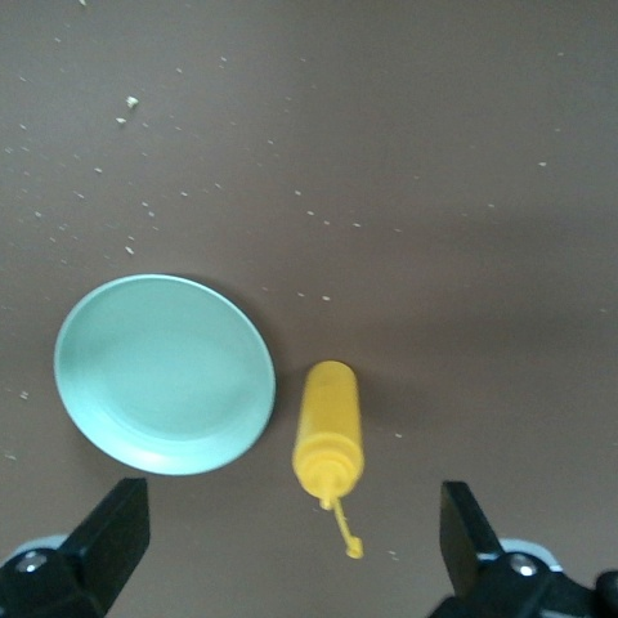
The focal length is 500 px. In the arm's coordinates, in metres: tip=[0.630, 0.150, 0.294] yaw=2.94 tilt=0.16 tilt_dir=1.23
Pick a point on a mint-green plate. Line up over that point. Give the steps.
Mint-green plate: pixel (165, 376)
Going straight down, the gripper lands at: (324, 288)
Offset right in the picture: about -0.152 m
Offset up in the picture: about -0.084 m
Picture right, in the arm's axes = (cos(yaw), sin(yaw)) = (cos(2.94), sin(2.94)) = (-0.980, 0.200)
Picture up, in the arm's axes = (-sin(yaw), cos(yaw)) = (-0.200, -0.980)
Move = offset right * picture right + offset up * picture up = -0.152 * (-0.980, 0.200) + (-0.084) * (-0.200, -0.980) = (0.166, 0.052) m
Target = tip + move = (0.630, 0.150) + (0.166, 0.052) = (0.796, 0.202) m
Distance to move = sqrt(0.166^2 + 0.052^2) = 0.174 m
Lined up to begin with (within 0.02 m)? 0.174 >= 0.02, so no
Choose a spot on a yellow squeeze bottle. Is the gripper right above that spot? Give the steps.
Yellow squeeze bottle: pixel (327, 456)
Going straight down, the gripper lands at: (324, 288)
Offset right in the picture: about 0.005 m
Offset up in the picture: about -0.083 m
Picture right, in the arm's axes = (cos(yaw), sin(yaw)) = (cos(2.94), sin(2.94)) = (-0.980, 0.200)
Picture up, in the arm's axes = (-sin(yaw), cos(yaw)) = (-0.200, -0.980)
Move = offset right * picture right + offset up * picture up = 0.005 * (-0.980, 0.200) + (-0.083) * (-0.200, -0.980) = (0.012, 0.082) m
Target = tip + move = (0.630, 0.150) + (0.012, 0.082) = (0.642, 0.232) m
Distance to move = sqrt(0.012^2 + 0.082^2) = 0.083 m
Lined up (within 0.02 m)? 0.083 >= 0.02, so no
